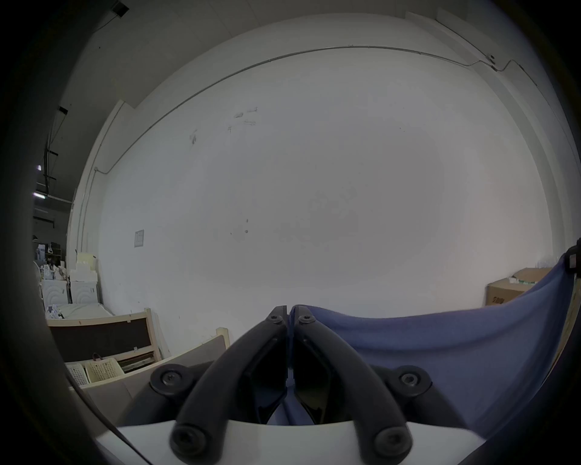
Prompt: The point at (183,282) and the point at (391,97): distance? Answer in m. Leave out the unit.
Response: 1.846

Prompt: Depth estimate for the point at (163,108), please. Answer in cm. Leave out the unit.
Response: 147.7

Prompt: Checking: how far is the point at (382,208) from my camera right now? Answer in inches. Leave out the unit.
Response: 28.3

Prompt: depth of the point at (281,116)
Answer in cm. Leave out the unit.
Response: 96.5

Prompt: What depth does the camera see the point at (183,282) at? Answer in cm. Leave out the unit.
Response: 100.9

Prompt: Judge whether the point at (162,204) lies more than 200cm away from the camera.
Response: no

